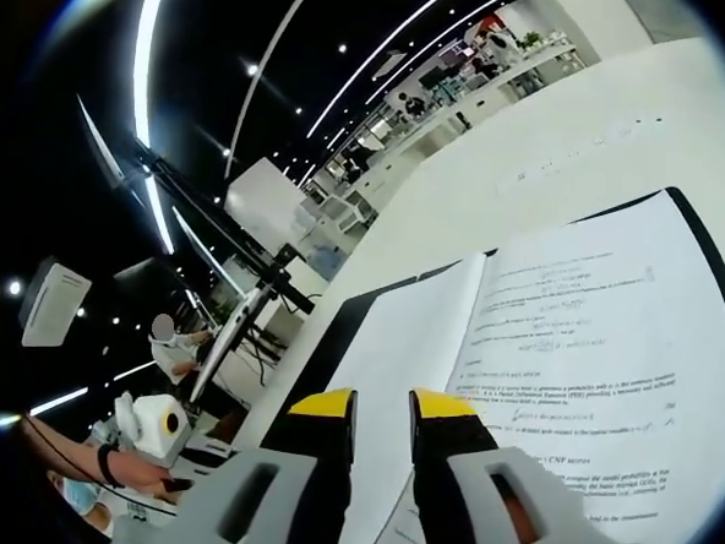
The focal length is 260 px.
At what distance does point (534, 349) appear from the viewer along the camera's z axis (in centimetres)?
12.5

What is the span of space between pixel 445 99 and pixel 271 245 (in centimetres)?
454.6

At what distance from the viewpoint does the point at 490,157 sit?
1.433 feet

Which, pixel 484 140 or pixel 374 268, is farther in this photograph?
pixel 484 140

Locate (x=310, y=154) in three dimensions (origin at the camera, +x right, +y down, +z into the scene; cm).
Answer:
(-116.0, -255.3, 518.4)

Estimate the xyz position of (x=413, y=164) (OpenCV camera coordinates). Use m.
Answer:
(0.505, -1.098, 2.450)

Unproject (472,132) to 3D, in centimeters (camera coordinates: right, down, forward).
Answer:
(35.6, -46.8, 71.8)

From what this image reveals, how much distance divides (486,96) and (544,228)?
2.064 m

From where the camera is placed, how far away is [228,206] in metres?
4.431

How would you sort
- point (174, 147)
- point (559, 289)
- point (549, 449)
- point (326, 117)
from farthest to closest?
point (326, 117) → point (174, 147) → point (559, 289) → point (549, 449)

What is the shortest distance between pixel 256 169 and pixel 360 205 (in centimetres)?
261.9

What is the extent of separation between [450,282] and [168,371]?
2.096 metres

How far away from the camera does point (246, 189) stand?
4.179 m

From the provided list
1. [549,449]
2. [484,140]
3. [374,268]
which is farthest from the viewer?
[484,140]

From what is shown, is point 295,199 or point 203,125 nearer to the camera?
point 203,125

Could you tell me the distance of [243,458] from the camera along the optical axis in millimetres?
49

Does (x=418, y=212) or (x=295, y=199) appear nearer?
(x=418, y=212)

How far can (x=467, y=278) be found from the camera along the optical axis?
234mm

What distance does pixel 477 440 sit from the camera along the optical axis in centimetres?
6.4

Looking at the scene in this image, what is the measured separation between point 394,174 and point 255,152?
3.370m

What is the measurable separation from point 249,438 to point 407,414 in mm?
363

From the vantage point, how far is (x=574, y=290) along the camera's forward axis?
12.5 cm

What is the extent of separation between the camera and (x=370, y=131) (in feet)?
16.453
